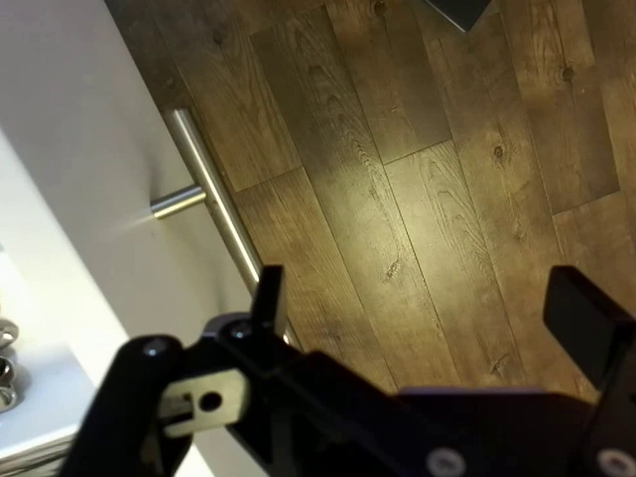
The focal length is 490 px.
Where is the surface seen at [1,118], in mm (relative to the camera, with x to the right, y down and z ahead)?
(-92, -35, 143)

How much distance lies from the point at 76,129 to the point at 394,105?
2.734 feet

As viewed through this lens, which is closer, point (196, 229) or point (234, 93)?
point (196, 229)

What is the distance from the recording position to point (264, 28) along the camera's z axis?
35.63 inches

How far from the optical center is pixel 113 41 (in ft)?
0.841

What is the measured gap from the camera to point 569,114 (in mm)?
961

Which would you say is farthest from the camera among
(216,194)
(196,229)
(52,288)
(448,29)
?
(448,29)

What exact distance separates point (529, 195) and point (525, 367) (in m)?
0.424

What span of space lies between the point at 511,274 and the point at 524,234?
3.71 inches

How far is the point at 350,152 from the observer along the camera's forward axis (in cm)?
97.9

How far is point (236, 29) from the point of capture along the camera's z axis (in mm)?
905

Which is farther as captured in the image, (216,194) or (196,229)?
(196,229)

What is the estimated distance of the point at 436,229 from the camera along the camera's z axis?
1.034 m

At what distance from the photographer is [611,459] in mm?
70

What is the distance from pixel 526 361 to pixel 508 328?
10.3 cm

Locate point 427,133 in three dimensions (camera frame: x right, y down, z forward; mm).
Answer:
(219, -210, 969)

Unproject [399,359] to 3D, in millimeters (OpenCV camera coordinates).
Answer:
(191, 283, 1132)

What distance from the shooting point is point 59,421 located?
25.6cm

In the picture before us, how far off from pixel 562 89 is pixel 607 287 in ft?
1.517

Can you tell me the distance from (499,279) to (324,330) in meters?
0.406

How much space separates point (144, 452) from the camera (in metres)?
0.081

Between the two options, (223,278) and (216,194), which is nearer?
(216,194)

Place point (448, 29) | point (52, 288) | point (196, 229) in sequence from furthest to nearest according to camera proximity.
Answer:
point (448, 29) > point (196, 229) > point (52, 288)
